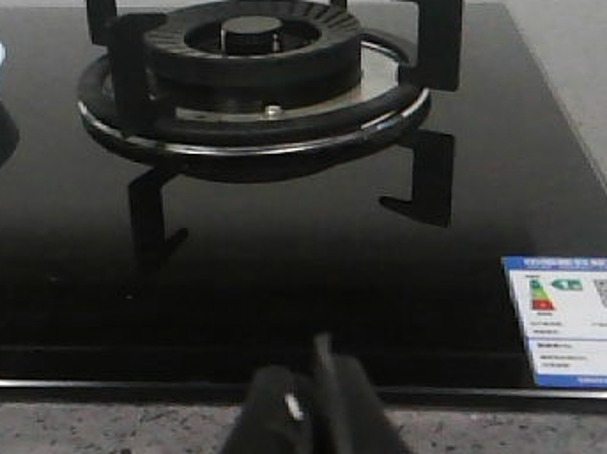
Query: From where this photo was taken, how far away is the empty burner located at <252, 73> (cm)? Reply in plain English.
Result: The empty burner located at <252, 73> appears at a camera distance of 38.7 cm.
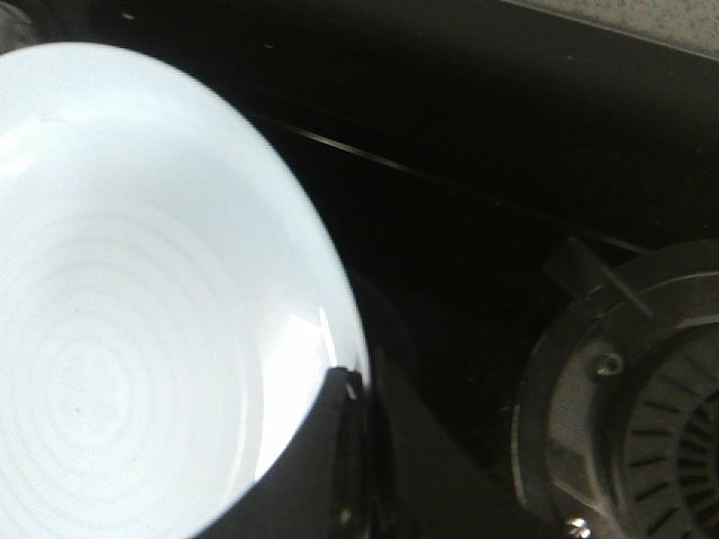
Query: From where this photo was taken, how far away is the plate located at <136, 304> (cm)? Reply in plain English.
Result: The plate located at <136, 304> appears at a camera distance of 14.3 cm.
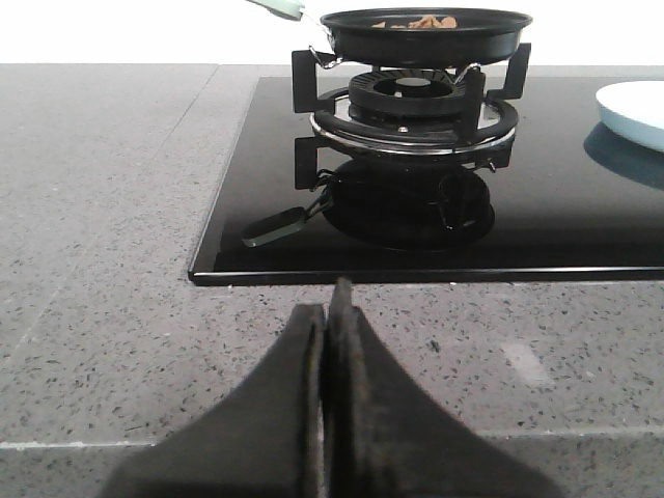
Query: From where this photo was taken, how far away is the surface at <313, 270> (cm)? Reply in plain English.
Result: The surface at <313, 270> appears at a camera distance of 24.8 cm.
